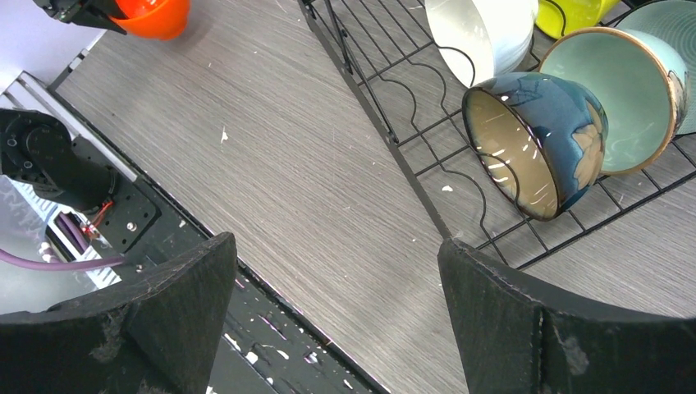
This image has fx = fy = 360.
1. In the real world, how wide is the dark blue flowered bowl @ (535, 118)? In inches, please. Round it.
around 4 in
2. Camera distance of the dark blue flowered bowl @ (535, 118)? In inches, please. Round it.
around 9 in
